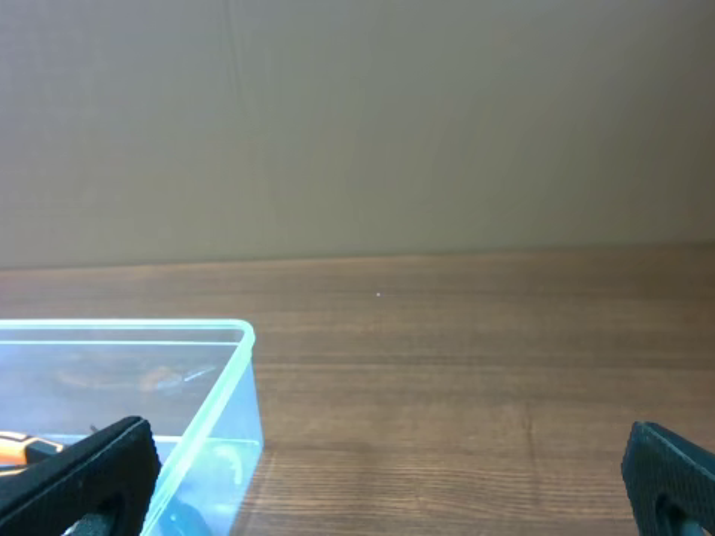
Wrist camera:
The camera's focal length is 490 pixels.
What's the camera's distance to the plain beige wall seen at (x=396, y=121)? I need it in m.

0.573

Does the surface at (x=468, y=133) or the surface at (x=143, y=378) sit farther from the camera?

surface at (x=468, y=133)

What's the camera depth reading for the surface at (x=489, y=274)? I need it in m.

0.564

